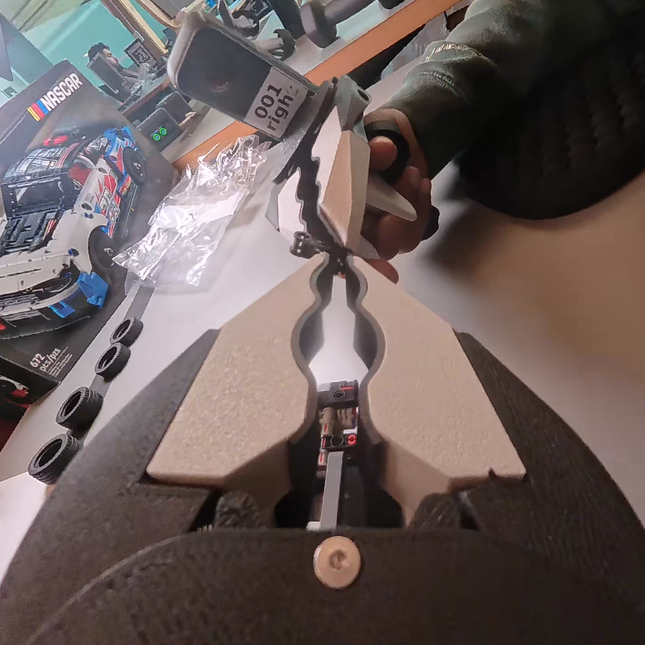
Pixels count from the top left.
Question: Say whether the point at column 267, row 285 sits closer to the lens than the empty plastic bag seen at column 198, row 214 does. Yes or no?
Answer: Yes.

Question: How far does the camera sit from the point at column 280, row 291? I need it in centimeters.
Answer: About 11.1 centimeters.

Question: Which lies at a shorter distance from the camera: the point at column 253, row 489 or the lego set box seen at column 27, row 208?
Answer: The point at column 253, row 489.

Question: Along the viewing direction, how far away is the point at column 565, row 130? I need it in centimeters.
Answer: About 26.2 centimeters.

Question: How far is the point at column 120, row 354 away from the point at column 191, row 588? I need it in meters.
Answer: About 0.479 meters.

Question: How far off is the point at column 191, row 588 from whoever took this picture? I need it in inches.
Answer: About 2.0 inches.

